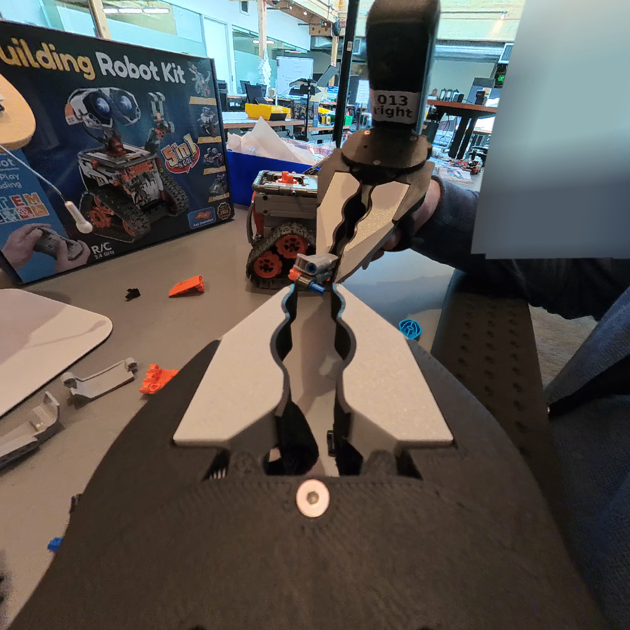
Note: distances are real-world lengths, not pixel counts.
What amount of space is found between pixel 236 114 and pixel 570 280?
3.062 m

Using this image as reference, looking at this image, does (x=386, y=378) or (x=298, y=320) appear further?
(x=298, y=320)

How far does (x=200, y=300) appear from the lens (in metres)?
0.318

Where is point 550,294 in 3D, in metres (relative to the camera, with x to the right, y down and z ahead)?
(0.301, -0.026, 0.338)

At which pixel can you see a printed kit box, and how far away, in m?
(112, 146), 0.320 m

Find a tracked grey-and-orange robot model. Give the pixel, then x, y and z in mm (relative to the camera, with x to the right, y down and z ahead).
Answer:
[283, 232], at (-37, -96, 307)

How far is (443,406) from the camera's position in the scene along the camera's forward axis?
71mm

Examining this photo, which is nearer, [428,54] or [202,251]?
[428,54]

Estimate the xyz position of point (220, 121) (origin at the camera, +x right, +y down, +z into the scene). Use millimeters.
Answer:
(-150, -306, 417)

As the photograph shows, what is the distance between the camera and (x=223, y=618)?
0.121ft

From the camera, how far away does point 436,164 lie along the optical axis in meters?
1.846

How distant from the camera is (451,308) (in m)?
0.319

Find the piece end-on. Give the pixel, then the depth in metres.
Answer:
(312,269), 0.154 metres

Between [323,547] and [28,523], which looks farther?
[28,523]

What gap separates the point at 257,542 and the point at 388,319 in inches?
11.74

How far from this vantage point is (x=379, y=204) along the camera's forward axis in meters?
0.203

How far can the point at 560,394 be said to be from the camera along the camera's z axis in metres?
0.234

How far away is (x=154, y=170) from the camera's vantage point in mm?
365

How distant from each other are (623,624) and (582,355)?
177mm

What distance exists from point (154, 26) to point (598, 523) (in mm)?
7850
